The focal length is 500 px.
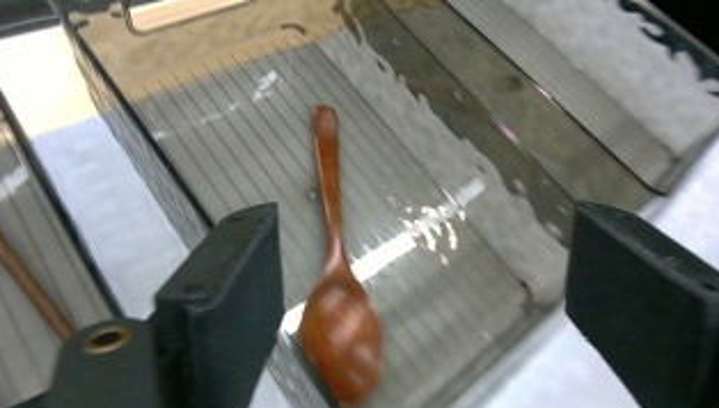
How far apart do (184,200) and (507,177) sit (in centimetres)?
16.4

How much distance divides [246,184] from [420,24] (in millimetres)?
151

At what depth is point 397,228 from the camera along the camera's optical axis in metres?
0.297

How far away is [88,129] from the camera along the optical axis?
290mm

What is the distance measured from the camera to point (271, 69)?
34.1 centimetres

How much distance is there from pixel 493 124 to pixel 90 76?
205 millimetres

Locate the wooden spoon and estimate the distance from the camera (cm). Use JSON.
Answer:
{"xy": [340, 294], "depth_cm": 24.9}

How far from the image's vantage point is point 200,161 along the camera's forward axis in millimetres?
293

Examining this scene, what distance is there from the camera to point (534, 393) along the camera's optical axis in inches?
10.46

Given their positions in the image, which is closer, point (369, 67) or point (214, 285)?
point (214, 285)

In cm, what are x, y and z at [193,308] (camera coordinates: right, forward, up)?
(-2.2, 6.7, -1.4)

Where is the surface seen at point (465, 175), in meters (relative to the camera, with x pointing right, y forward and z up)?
(0.064, 0.296, 0.017)

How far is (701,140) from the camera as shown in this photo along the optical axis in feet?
1.106

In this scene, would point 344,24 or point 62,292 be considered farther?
point 344,24

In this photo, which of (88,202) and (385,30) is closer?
(88,202)

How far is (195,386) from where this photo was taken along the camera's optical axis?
69 millimetres

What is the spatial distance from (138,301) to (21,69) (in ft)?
0.540

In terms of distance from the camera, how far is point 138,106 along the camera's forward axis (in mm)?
304
